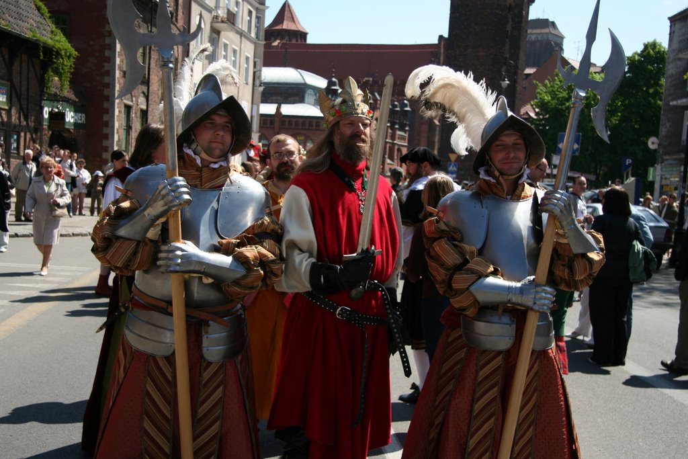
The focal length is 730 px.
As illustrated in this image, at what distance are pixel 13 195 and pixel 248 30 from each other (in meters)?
25.9

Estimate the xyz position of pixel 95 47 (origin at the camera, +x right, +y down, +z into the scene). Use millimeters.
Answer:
(-9300, -6821, 27188)

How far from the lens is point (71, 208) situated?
70.3ft

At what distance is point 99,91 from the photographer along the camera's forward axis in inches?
1074

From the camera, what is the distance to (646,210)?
1998cm

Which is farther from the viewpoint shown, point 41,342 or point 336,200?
point 41,342

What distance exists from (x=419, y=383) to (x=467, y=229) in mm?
2610

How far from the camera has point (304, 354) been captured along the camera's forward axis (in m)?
3.79

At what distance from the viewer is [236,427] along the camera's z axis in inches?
130

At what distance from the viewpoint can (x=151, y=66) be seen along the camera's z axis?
29031 mm

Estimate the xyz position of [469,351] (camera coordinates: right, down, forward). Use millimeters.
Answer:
(623, 608, 3607)

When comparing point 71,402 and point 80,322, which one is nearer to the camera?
point 71,402

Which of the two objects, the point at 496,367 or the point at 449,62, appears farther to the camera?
the point at 449,62

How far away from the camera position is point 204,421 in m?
3.27

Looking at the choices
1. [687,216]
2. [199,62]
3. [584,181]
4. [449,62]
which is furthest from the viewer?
[449,62]

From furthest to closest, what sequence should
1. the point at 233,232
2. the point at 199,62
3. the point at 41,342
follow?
the point at 41,342 > the point at 199,62 > the point at 233,232

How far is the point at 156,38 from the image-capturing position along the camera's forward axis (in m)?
3.26

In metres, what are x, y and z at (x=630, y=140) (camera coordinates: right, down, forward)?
(20.15, -6.28, 51.03)

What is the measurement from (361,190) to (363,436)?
1306mm

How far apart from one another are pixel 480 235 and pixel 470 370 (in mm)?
667

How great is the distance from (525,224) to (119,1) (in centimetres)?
216

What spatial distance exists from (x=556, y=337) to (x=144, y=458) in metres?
2.87

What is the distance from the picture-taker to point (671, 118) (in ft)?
132
